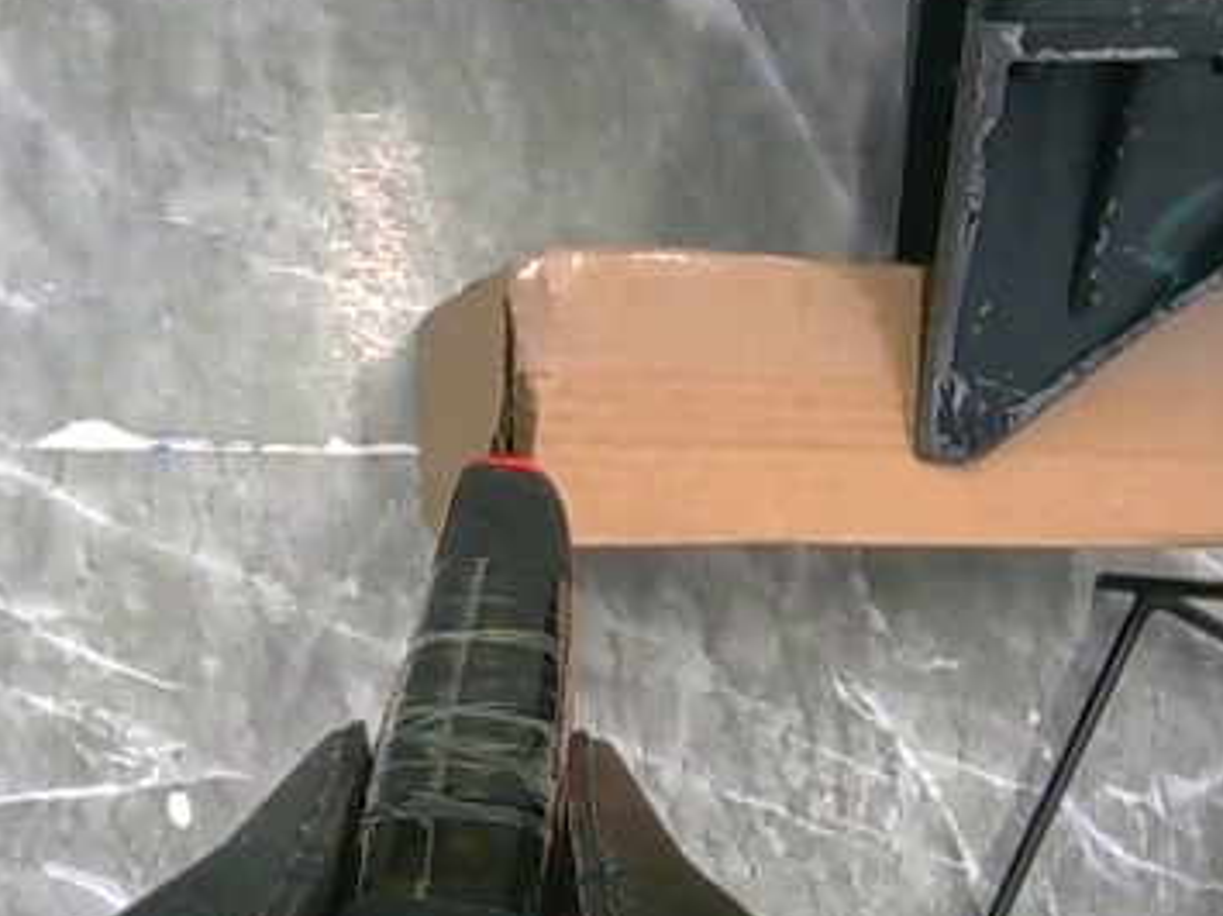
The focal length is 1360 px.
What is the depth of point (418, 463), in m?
0.325
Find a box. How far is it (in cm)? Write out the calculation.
Pixel: (714, 401)
Edges: (904, 270), (904, 545)
Size in the image = 545 - 270 = 275 px
Actual size ≈ 5.0 cm
Distance from the camera = focal length × actual size / size in the image = 1360 × 5.0 / 275 = 24.7 cm
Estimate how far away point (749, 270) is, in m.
0.234
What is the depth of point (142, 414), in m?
0.310
